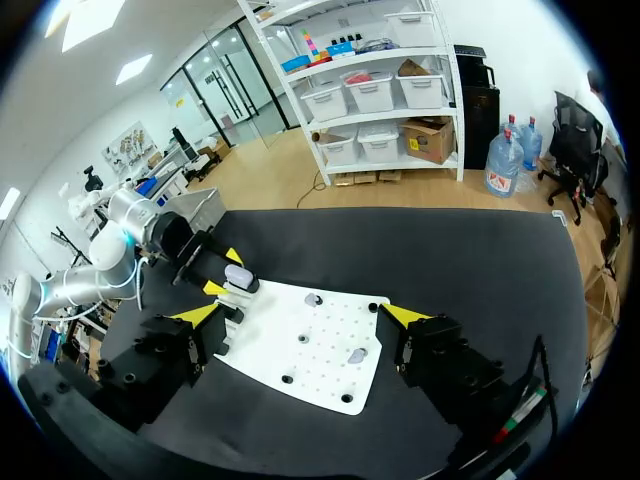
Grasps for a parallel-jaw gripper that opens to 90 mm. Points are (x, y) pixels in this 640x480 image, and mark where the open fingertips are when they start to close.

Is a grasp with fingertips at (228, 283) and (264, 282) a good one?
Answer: Yes

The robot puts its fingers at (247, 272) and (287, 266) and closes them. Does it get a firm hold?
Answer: No

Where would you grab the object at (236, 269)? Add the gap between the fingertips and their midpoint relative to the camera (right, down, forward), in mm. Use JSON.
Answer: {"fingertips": [[238, 295], [251, 270]], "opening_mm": 50, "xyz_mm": [-104, 82, 337]}

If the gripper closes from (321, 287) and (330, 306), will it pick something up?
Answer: No

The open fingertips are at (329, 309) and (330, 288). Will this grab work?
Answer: No

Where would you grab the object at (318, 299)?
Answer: [[314, 290], [314, 311]]

